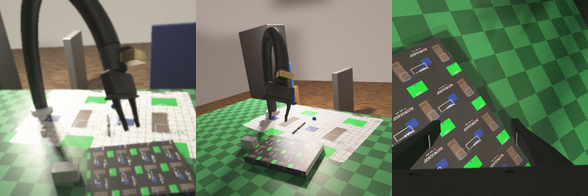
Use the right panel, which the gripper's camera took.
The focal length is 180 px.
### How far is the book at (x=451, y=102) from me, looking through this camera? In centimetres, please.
26.2 centimetres

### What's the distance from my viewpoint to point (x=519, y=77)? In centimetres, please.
35.9 centimetres

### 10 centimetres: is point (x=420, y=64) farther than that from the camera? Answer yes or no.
yes

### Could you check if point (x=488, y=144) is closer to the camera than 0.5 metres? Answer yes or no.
yes

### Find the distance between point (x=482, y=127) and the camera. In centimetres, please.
27.1 centimetres

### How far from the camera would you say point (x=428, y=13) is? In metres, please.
0.313 metres

